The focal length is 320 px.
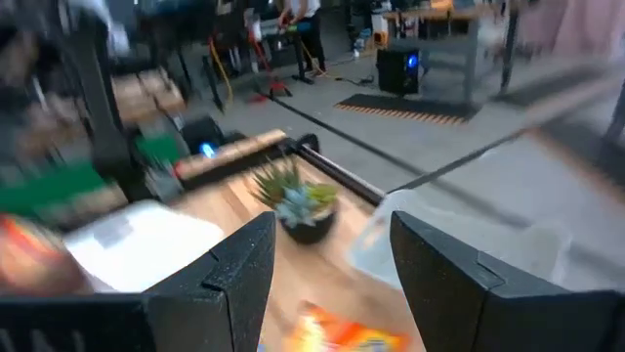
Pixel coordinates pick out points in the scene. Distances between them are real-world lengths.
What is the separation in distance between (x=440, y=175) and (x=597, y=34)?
3293 millimetres

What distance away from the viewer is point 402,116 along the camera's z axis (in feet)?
9.808

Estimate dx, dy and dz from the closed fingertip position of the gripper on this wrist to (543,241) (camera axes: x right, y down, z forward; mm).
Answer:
(228, 46, 216)

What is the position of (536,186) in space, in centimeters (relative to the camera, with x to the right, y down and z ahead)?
(129.6, 4.8, 182.2)

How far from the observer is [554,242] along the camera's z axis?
12.20 inches

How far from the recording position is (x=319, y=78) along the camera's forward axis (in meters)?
4.716

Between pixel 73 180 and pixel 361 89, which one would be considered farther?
pixel 361 89

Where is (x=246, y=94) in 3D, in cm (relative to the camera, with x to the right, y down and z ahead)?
(-92.5, -117.3, 447.2)

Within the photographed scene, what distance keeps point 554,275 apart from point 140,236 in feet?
1.837

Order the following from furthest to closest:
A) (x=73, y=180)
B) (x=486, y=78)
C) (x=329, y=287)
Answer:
(x=486, y=78), (x=73, y=180), (x=329, y=287)

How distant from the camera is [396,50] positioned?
333.8cm

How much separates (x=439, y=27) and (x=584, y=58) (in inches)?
76.83

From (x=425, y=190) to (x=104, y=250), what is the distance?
1806 mm

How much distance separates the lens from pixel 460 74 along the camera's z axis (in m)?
3.747

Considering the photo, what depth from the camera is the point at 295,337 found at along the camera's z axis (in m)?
0.333

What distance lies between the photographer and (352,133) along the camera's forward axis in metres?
2.869

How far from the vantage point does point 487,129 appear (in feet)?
8.204

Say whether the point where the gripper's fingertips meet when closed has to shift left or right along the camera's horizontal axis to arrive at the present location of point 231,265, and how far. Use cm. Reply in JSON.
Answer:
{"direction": "left", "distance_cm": 2.8}

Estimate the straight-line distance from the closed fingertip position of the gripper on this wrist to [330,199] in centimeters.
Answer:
40.1

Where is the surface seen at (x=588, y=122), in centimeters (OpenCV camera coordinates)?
(205.9, -41.2, 234.9)

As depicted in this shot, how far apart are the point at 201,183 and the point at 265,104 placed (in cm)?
348.4

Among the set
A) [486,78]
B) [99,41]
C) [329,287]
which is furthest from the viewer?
[486,78]

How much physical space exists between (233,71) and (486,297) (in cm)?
456.5

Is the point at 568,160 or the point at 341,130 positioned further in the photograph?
the point at 341,130

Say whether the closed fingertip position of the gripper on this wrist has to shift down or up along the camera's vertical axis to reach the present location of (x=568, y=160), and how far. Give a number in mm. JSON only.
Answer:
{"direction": "up", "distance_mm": 126}

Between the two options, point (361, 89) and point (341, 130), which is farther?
point (361, 89)

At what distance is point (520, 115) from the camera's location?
2629mm
